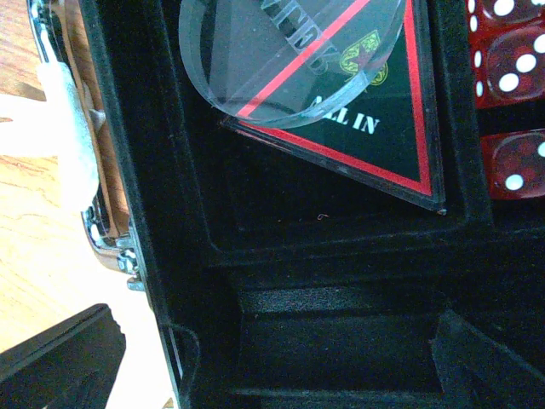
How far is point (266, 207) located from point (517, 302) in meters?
0.08

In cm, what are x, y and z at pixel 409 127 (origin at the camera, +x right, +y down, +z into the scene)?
(3.8, -2.1, 9.2)

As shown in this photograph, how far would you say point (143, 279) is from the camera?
0.09m

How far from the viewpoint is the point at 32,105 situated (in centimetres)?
12.9

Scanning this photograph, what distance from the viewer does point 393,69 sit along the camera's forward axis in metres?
0.09

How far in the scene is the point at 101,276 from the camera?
0.469 feet

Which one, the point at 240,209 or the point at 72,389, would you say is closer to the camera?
the point at 72,389

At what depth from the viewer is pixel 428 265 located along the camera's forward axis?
9.9 cm

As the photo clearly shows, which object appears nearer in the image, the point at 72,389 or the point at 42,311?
the point at 72,389

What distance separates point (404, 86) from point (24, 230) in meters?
0.17

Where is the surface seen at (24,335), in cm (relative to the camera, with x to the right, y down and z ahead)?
(-12.2, 6.5, 16.2)

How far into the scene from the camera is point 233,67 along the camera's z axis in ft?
0.30

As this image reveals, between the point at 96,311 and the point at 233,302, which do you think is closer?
the point at 96,311

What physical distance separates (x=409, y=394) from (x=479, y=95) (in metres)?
0.08

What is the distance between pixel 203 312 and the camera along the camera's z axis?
10.1 centimetres

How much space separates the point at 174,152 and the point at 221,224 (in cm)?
2.7

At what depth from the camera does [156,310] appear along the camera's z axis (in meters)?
0.09

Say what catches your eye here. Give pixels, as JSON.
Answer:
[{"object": "case", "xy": [341, 256]}]
